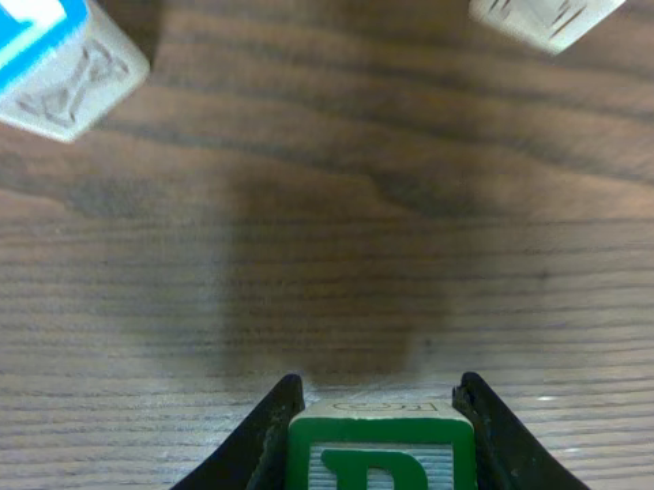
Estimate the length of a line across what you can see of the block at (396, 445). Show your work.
Real size ≈ 2.9 cm
Endpoints: (289, 445), (473, 445)
Apparent size = 473 - 289 = 184 px
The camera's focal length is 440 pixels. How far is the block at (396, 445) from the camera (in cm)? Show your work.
Distance = focal length * real size / apparent size = 440 * 2.9 / 184 = 6.9 cm
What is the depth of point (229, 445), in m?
0.07
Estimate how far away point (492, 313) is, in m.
0.12
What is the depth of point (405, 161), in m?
0.12
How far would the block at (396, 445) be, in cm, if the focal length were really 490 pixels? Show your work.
Distance = focal length * real size / apparent size = 490 * 2.9 / 184 = 7.7 cm
